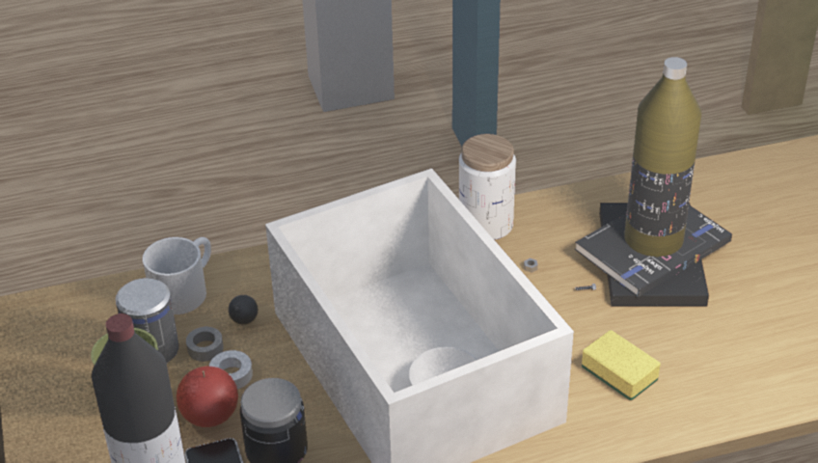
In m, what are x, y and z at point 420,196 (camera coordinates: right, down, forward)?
(0.016, -0.051, 2.035)

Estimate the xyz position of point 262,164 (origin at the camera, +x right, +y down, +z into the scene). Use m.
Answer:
(-0.375, -0.172, 3.618)

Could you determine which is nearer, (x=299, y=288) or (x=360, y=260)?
(x=299, y=288)

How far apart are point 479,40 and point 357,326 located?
1.434 m

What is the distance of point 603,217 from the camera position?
216.9 cm

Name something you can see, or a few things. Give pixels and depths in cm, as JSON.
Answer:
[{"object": "sponge", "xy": [620, 365], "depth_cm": 191.5}, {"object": "bottle", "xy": [663, 164], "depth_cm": 196.4}]

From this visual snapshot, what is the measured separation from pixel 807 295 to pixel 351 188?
1655mm

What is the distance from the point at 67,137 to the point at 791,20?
1.901 meters

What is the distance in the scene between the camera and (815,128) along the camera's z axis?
3.689 m

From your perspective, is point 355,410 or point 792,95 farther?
point 792,95

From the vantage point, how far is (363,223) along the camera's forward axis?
2.013 metres

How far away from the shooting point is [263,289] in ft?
6.871

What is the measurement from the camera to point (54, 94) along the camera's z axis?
3.876 meters

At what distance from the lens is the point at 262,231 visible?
3414 millimetres

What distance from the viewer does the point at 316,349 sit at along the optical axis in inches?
75.15

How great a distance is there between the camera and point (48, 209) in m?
3.494

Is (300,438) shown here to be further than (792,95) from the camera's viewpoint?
No

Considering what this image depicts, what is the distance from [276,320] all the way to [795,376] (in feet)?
2.413
